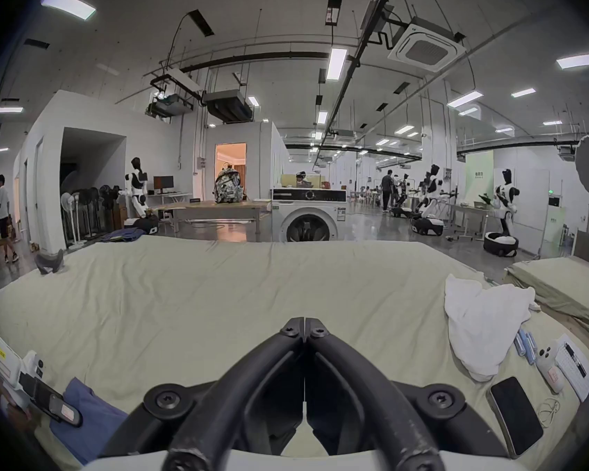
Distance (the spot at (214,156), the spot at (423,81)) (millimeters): 7940
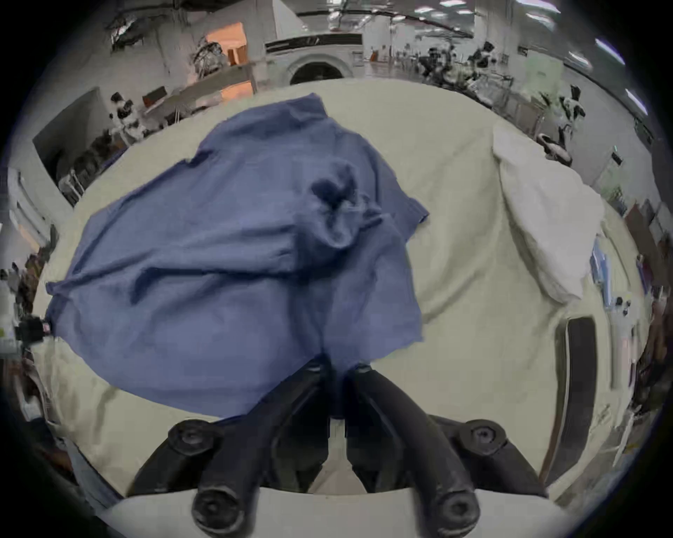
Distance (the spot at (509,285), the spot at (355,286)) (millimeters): 135
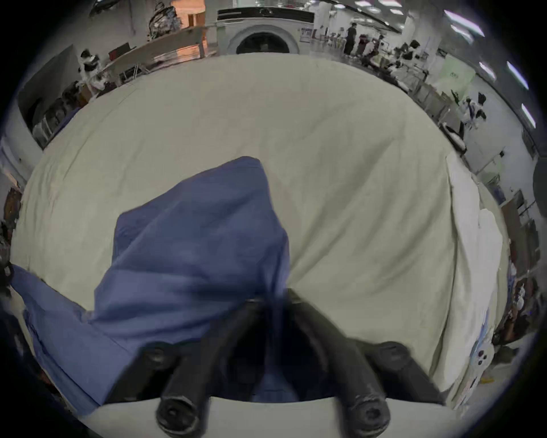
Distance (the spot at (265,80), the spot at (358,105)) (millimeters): 183
